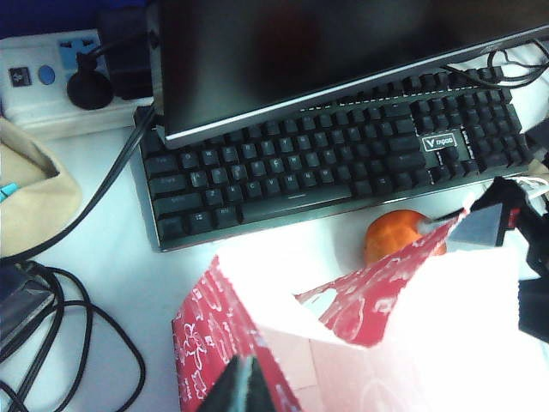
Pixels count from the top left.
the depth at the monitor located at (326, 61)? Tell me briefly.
Its depth is about 25.0cm.
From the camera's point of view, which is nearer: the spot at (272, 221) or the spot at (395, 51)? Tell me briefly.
The spot at (395, 51).
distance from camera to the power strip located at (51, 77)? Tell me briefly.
35.4cm.
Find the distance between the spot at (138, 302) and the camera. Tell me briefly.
The depth is 34.2cm.
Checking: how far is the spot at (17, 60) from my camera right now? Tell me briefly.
Around 35.1cm.
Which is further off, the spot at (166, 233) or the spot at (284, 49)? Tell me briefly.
The spot at (166, 233), by depth.
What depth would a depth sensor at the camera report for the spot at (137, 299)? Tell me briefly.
I'd estimate 34.3cm.
